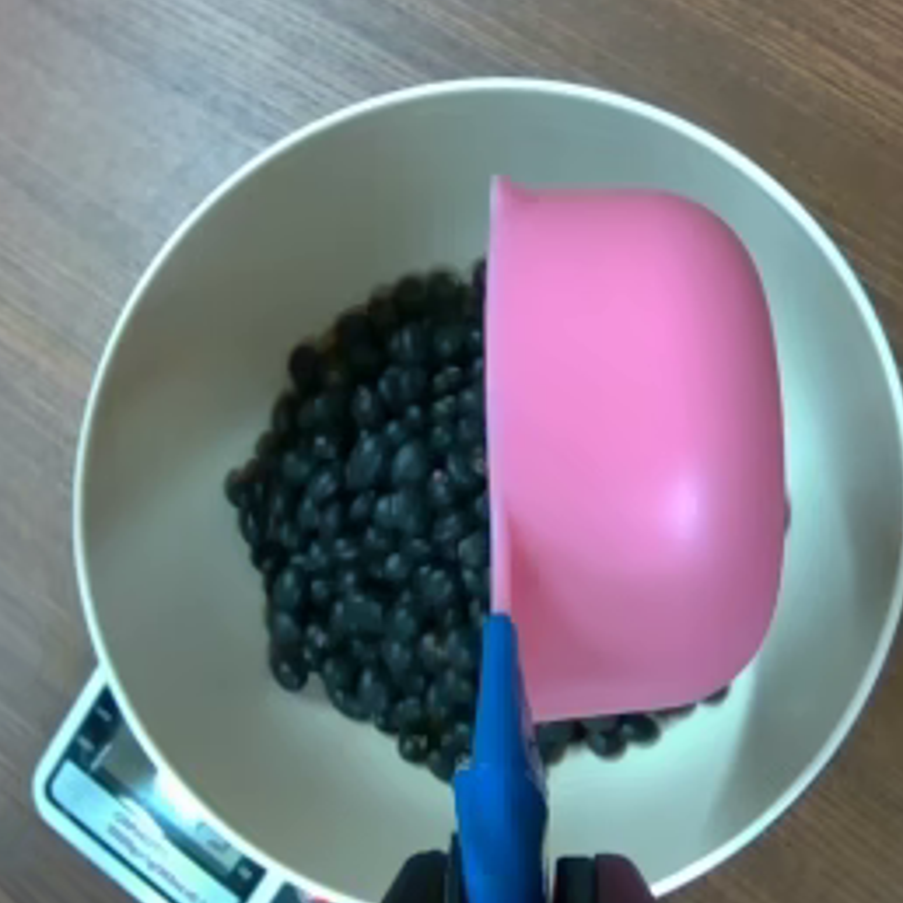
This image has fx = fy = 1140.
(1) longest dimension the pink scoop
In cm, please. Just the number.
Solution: 6.6
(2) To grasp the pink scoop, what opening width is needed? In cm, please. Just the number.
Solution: 3.6
